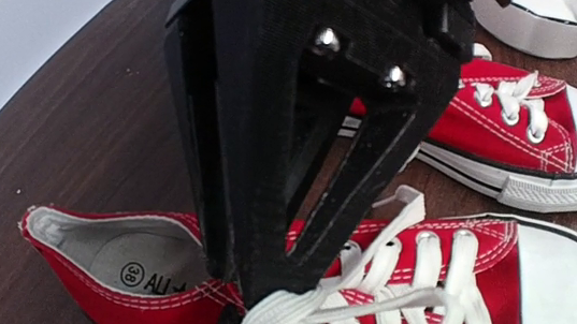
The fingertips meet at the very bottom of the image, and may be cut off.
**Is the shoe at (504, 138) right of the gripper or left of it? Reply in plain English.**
With respect to the fingers, the shoe at (504, 138) is located on the right.

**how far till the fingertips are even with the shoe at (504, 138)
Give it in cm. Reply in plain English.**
The approach depth from the fingertips to the shoe at (504, 138) is about 6.4 centimeters.

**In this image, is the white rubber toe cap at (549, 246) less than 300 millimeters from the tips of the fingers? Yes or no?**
yes

